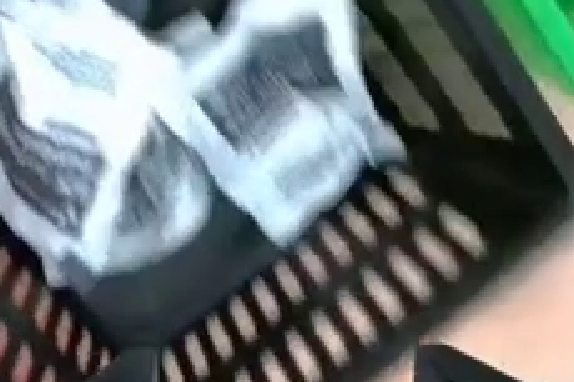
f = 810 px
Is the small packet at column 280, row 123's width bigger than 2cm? Yes
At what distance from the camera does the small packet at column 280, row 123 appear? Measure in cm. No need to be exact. About 18cm
